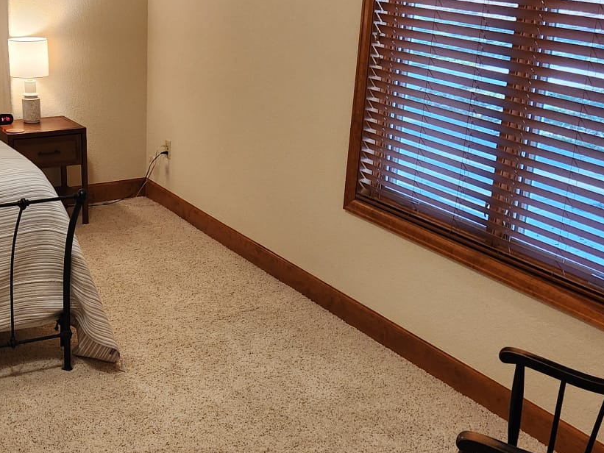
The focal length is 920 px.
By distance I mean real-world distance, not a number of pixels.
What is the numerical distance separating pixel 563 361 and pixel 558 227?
42 cm

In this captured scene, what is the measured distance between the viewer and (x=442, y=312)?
3.54m

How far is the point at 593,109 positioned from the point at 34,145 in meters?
2.98

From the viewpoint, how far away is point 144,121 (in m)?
5.49

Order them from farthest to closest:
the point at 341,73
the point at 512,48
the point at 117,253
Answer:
1. the point at 117,253
2. the point at 341,73
3. the point at 512,48

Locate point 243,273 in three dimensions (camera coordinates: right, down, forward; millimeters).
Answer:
(-290, 229, 4512)

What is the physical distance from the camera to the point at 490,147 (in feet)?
10.7

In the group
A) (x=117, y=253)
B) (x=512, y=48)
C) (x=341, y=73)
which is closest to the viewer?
(x=512, y=48)

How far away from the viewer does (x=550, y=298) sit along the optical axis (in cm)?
308

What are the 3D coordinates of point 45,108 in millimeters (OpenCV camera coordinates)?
(-1458, -675, 5132)

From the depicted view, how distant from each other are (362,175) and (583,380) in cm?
171

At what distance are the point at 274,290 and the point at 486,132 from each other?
56.0 inches

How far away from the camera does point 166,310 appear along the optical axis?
158 inches

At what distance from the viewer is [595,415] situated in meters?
3.05

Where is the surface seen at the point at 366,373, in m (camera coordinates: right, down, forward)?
(0.24, 0.56, 3.60)

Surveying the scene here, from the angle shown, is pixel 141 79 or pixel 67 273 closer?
pixel 67 273

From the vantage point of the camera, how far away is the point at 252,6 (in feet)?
14.3

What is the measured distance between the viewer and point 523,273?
10.5 ft

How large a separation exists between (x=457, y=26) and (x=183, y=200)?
231cm

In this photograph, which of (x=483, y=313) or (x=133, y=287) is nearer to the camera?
(x=483, y=313)

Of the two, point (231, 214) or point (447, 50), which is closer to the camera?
point (447, 50)

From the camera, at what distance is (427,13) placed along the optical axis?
3448 millimetres

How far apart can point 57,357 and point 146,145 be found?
224cm
